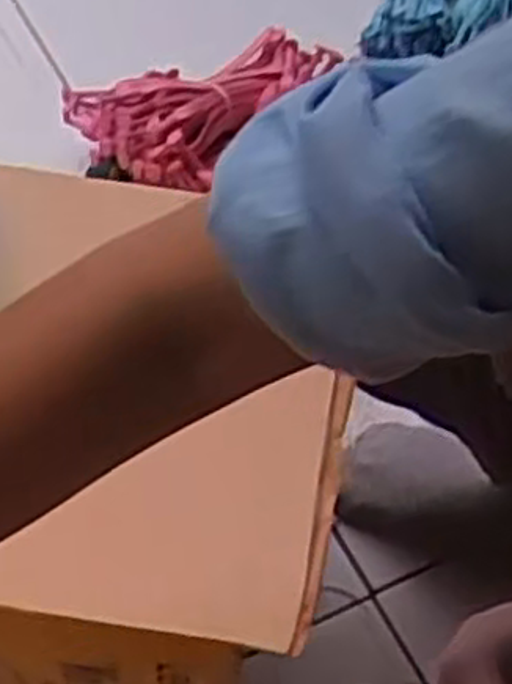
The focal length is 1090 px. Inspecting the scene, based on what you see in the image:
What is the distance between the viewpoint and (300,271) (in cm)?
28.2

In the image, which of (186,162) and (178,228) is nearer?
(178,228)

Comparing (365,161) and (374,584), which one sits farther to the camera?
(374,584)

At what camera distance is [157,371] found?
1.017 ft

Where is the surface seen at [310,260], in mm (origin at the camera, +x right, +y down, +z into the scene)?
(13, -20, 281)

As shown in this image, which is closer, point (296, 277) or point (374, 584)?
point (296, 277)

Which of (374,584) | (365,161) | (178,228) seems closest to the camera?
(365,161)

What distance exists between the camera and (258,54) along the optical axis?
85.4 centimetres

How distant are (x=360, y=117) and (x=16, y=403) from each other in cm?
12.4

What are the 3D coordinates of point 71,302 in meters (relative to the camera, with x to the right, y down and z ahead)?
(-0.055, -0.011, 0.319)

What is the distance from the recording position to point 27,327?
0.319 meters

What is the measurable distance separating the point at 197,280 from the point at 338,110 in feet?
0.202

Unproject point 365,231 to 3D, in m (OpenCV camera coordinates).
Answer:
(0.026, -0.027, 0.274)

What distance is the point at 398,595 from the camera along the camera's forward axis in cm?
71.1

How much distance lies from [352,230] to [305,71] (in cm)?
58.7

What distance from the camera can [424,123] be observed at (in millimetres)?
272

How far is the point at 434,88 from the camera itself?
0.278 meters

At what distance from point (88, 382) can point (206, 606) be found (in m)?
0.182

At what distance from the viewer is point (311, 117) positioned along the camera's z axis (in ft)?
0.916

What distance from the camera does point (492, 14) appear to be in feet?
3.069

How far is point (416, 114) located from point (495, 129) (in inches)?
0.86

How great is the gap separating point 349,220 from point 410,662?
47.6 cm

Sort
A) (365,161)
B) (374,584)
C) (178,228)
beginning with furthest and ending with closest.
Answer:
(374,584) > (178,228) > (365,161)
